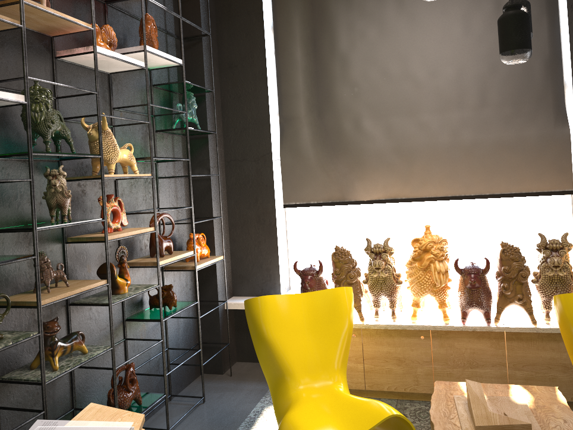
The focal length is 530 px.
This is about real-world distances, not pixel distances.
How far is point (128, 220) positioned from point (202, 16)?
1.85 meters

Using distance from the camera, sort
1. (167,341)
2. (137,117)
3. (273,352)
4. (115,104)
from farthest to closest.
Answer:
(167,341), (137,117), (115,104), (273,352)

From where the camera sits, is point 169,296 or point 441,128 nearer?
point 169,296

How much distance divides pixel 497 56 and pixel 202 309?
9.90 feet

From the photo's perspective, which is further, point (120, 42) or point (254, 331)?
point (120, 42)

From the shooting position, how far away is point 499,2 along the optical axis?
3786 mm

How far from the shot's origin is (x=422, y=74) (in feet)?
13.1

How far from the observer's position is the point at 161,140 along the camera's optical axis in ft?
12.7

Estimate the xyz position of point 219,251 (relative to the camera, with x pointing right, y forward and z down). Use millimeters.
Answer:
(-554, 4350, 295)

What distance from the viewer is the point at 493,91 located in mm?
3855

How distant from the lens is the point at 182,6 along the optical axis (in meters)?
4.19

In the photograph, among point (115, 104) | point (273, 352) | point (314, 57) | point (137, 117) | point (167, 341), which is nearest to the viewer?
point (273, 352)

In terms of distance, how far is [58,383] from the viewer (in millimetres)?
2818

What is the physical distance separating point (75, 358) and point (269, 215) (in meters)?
2.12

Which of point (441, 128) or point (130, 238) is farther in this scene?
point (441, 128)

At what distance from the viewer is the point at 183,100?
4.00 meters

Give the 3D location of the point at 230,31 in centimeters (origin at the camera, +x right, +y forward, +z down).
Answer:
(-48, 440, -157)

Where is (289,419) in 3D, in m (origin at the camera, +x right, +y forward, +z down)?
(0.01, 2.53, 0.95)

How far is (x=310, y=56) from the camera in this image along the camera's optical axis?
167 inches

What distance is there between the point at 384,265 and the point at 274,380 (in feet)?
3.53

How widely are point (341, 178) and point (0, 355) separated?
267 centimetres

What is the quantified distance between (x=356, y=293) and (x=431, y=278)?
1.71 ft

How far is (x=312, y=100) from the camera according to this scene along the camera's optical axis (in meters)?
4.27
